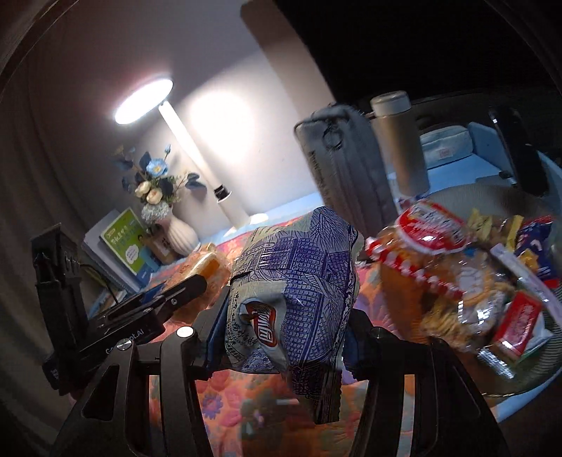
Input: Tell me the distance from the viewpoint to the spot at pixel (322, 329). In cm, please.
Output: 8
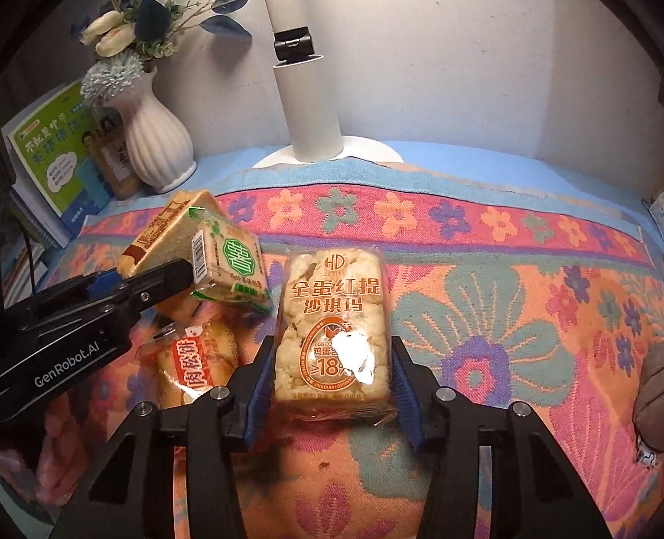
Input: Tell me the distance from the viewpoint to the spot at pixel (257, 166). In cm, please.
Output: 26
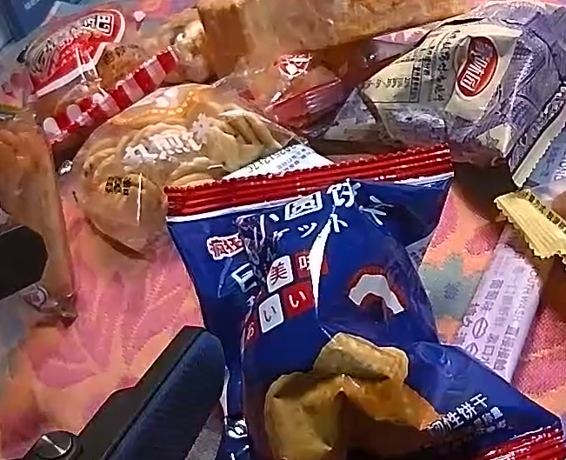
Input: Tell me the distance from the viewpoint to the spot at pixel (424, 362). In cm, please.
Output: 12
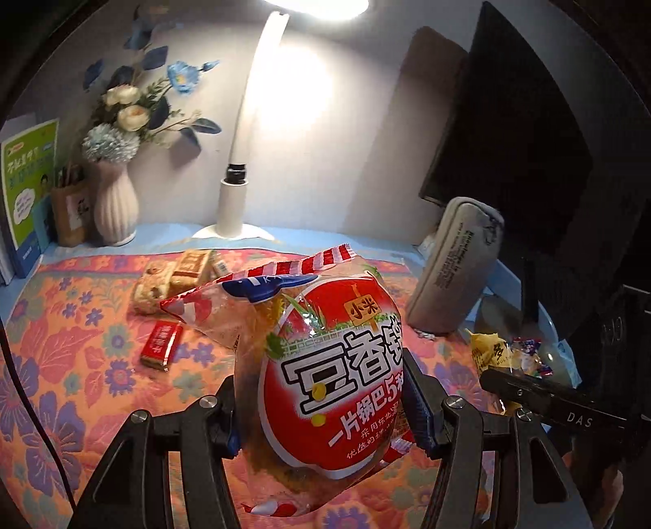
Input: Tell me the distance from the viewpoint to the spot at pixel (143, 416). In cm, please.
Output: 6
